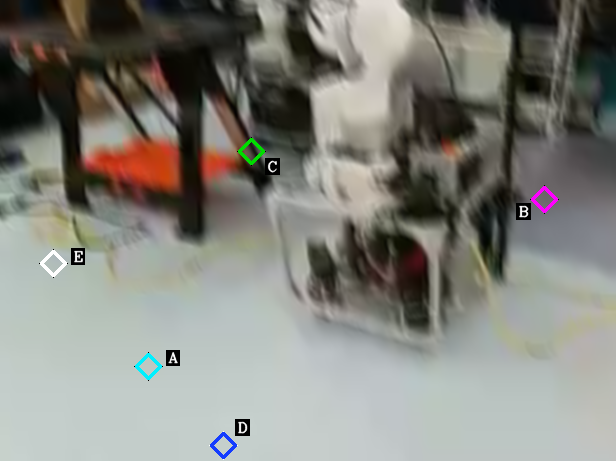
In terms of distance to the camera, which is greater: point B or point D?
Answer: I'd go with point B.
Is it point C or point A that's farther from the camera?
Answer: Farther: point C
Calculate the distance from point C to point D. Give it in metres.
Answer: About 1.39 meters apart.
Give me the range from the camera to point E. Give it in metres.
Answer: Estimated at 2.26 meters.
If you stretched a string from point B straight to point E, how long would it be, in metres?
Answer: Somewhere around 1.87 meters.
